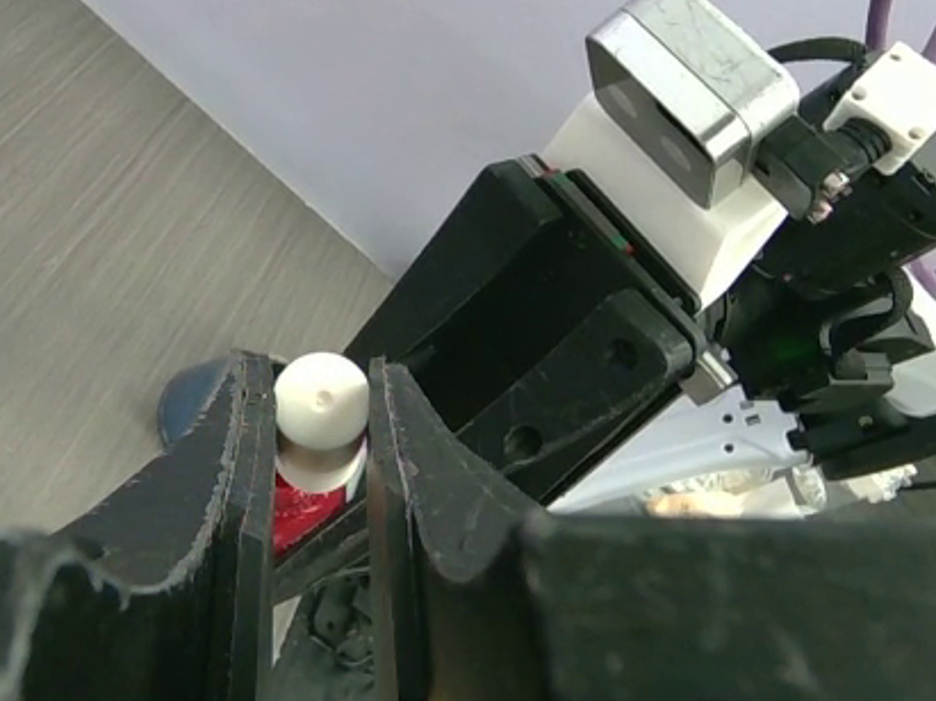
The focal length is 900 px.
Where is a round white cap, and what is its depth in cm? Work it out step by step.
Position in the image: (322, 392)
Opposite edges: (322, 353), (322, 449)
Apparent size = 449 - 353 = 96 px
True size ≈ 1.4 cm
Distance = focal length × true size / apparent size = 900 × 1.4 / 96 = 13.1 cm
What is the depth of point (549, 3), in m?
0.717
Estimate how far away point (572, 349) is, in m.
0.216
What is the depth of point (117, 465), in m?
0.611
